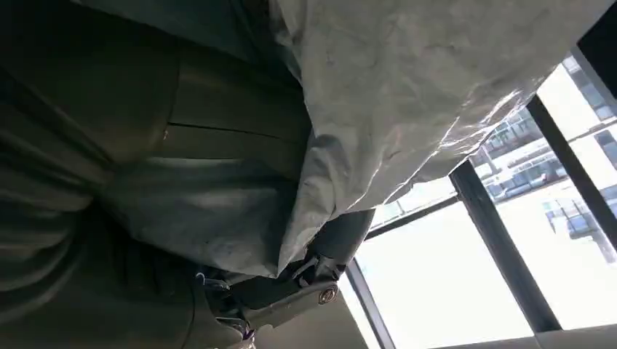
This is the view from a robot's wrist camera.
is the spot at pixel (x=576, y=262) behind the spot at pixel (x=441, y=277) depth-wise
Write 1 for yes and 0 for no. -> 0
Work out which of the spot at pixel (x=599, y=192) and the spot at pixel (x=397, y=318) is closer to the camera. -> The spot at pixel (x=599, y=192).
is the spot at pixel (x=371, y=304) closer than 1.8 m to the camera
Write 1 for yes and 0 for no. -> 0
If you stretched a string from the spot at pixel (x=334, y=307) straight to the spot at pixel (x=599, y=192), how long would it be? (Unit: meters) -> 1.95 m.
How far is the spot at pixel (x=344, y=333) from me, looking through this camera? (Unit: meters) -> 2.56 m.
